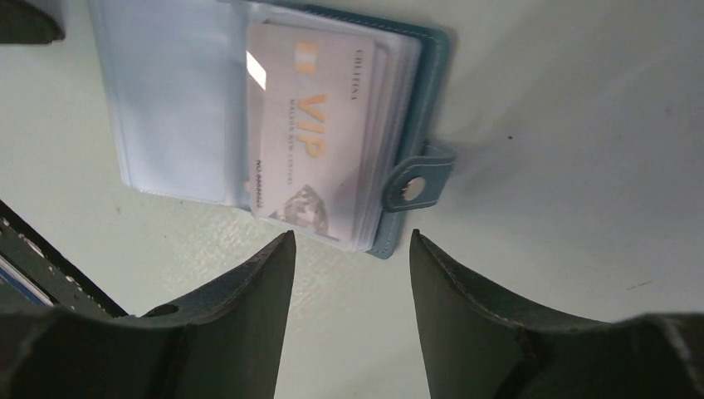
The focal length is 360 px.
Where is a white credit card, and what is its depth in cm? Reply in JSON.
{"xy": [309, 64], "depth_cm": 13.7}
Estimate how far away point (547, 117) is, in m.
0.133
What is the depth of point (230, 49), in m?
0.149
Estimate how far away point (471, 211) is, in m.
0.158
